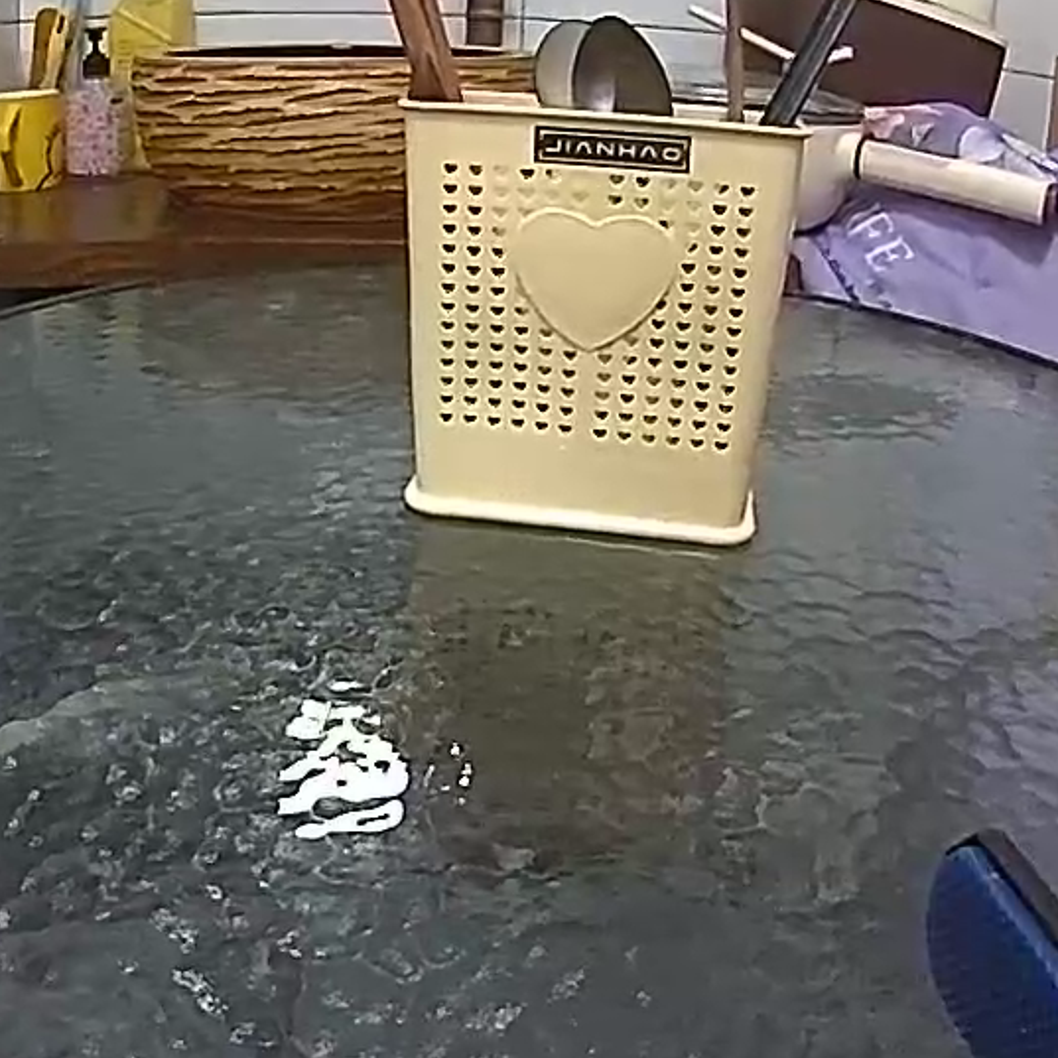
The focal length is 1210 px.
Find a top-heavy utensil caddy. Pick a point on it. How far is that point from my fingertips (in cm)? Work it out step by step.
Where the fingertips would meet: at (447, 816), depth ~ 13.1 cm
Top-heavy utensil caddy: at (580, 328), depth ~ 42.2 cm
Forward = object depth - fingertip depth = 42.2 - 13.1 = 29.1 cm
Right of the fingertips ~ 4.6 cm
Down from the fingertips ~ -9.6 cm
Straight-line distance = sqrt(forward**2 + right**2 + down**2) = sqrt(29.1**2 + 4.6**2 + (-9.6)**2) = 31.0 cm
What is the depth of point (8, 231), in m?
0.98
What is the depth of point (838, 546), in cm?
45.0
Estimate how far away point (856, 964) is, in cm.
24.8
